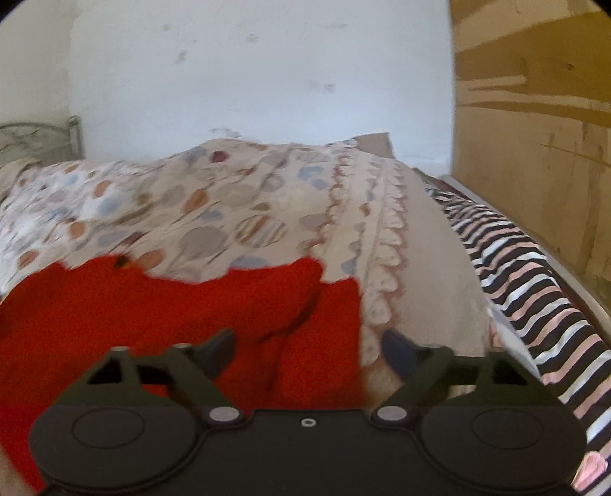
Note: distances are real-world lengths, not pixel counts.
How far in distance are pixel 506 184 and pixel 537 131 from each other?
0.247m

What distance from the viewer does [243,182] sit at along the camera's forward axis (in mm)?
533

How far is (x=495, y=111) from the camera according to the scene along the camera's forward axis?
0.746 meters

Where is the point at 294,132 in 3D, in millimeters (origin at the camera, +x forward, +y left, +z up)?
(1297, 74, 641)

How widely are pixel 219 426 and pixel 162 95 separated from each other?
1724 millimetres

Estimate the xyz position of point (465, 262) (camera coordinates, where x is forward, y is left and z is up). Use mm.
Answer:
(375, -229, 1)

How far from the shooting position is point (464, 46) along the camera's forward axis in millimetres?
833

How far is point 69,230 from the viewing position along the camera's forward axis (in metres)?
0.464

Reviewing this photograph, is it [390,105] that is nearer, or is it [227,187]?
[227,187]

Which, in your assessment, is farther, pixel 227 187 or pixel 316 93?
pixel 316 93

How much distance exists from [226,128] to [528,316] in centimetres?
146.8

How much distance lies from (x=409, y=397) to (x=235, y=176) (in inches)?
22.14

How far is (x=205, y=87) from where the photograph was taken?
1207 millimetres

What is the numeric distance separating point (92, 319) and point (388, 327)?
0.985 feet

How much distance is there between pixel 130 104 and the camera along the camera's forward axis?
1253 millimetres

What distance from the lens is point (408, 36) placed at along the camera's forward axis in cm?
98.0

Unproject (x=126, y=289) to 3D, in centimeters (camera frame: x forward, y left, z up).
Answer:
(27.3, 20.5, -2.9)

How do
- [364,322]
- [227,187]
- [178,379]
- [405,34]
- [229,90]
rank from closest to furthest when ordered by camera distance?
[178,379]
[364,322]
[227,187]
[405,34]
[229,90]

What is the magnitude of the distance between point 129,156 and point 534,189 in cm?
197.6

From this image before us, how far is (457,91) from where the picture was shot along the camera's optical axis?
1.028 meters

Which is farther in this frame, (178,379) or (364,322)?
(364,322)

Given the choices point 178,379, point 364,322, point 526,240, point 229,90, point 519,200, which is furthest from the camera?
point 229,90

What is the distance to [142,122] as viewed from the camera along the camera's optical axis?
130.6 cm
